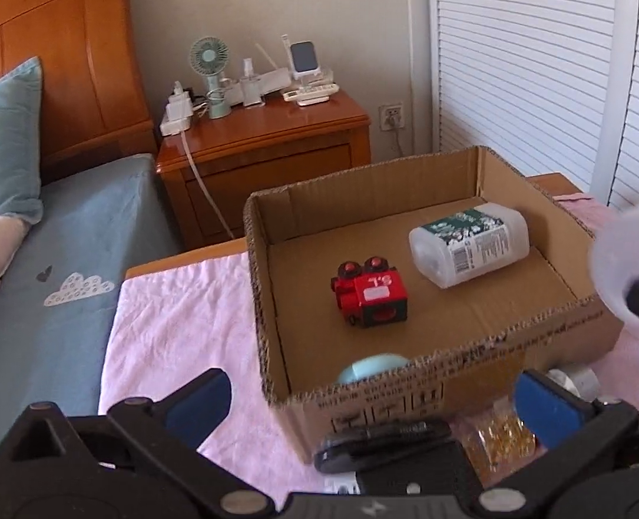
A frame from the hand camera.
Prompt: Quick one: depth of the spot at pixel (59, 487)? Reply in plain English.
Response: The spot at pixel (59, 487) appears at a camera distance of 5.8 centimeters.

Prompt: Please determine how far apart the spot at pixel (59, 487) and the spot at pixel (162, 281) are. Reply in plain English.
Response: The Euclidean distance from the spot at pixel (59, 487) to the spot at pixel (162, 281) measures 40.9 centimeters.

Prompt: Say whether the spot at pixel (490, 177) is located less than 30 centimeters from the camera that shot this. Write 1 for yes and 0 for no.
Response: 0

